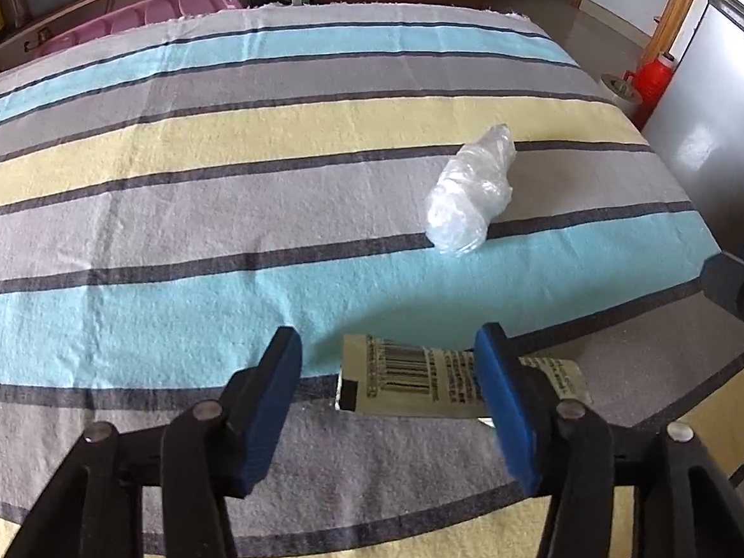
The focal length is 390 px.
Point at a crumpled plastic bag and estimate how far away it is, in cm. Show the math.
Position in the image: (471, 200)
Opposite edges: (443, 169), (505, 209)
Apparent size = √((505 - 443)² + (209 - 169)²) = 74 px
Physical size ≈ 2.9 cm
Depth = focal length × physical size / apparent size = 390 × 2.9 / 74 = 15.3 cm
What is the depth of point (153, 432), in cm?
7.0
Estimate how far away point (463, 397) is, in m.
0.11
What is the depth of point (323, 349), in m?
0.13
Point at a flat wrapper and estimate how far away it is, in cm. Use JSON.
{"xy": [411, 378], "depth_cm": 11.0}
